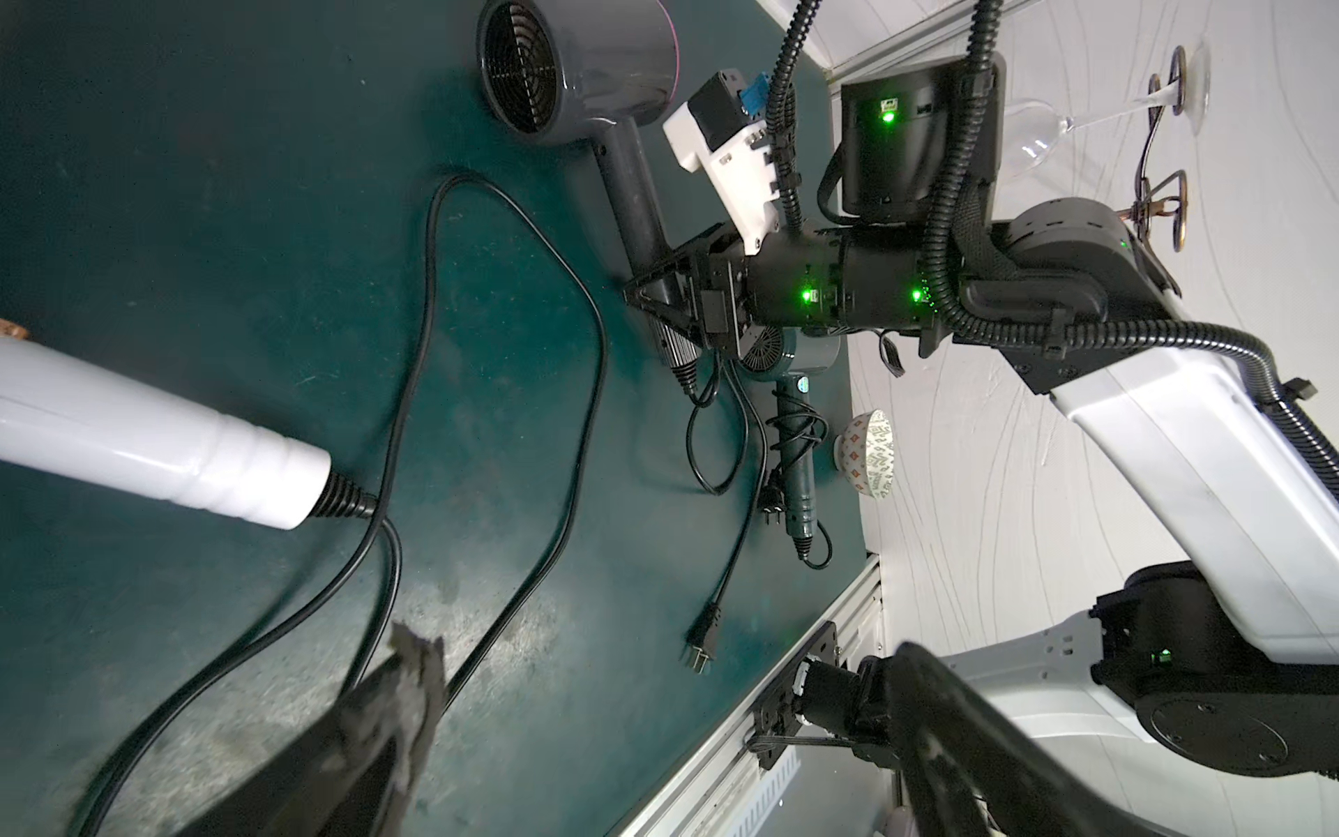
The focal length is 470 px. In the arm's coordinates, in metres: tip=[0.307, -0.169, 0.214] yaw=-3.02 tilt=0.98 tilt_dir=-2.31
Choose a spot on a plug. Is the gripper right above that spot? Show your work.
Plug: at (704, 632)
Going straight down, the gripper lands at: (365, 551)
Gap right in the picture ~ 0.276 m
Gap up in the picture ~ -0.106 m
Picture right, in the arm's axes = (cos(yaw), sin(yaw)) = (cos(-3.02), sin(-3.02)) = (-0.993, -0.121)
Picture up, in the arm's axes = (-sin(yaw), cos(yaw)) = (0.121, -0.993)
Move = gap right * picture right + gap up * picture up = 0.276 * (-0.993, -0.121) + (-0.106) * (0.121, -0.993) = (-0.287, 0.072) m
Target = tip + move = (0.307, -0.169) + (-0.287, 0.072) = (0.020, -0.097) m
Distance to move = sqrt((-0.287)**2 + 0.072**2) = 0.296 m
Lined up (within 0.02 m)? 0.296 >= 0.02, so no
